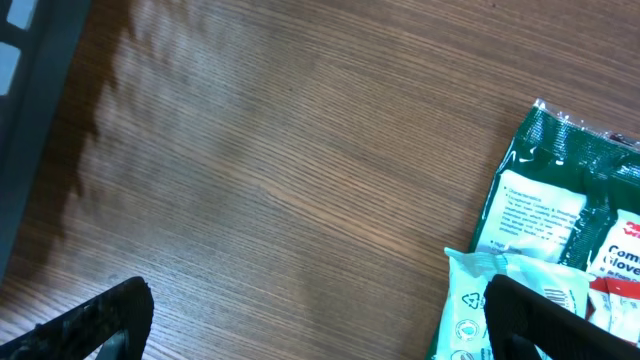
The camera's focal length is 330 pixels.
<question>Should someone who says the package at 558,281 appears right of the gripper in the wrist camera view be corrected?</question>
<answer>No.</answer>
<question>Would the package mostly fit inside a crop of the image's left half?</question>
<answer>No.</answer>
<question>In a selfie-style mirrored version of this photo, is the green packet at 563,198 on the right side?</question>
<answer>No.</answer>
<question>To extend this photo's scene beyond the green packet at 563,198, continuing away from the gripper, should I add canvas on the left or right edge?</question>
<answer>Right.</answer>
